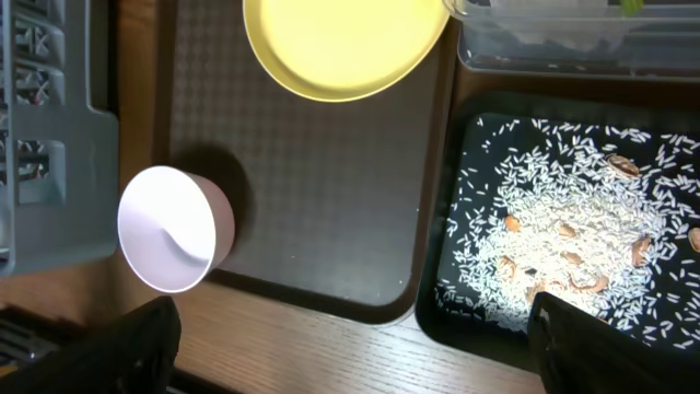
* **depth excess of the surface at (103, 187) over the surface at (637, 239) (cm):** 15
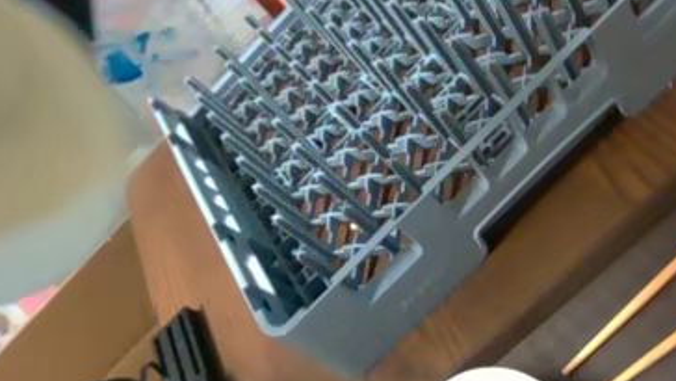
* **depth excess of the surface at (186, 244) over the surface at (634, 106) (cm):** 29
